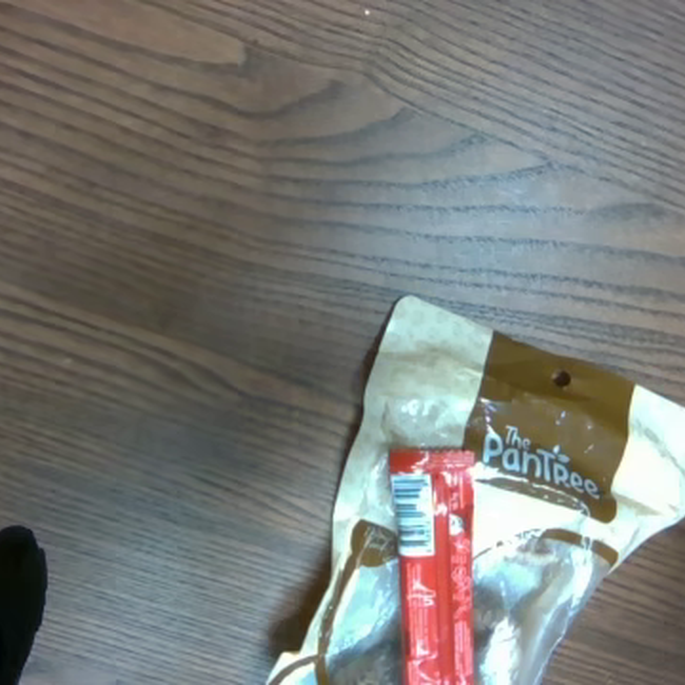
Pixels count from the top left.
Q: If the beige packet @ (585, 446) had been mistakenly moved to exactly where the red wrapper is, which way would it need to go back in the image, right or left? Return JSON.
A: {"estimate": "right"}
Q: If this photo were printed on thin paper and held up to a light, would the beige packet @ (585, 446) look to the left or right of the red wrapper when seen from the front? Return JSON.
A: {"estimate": "right"}
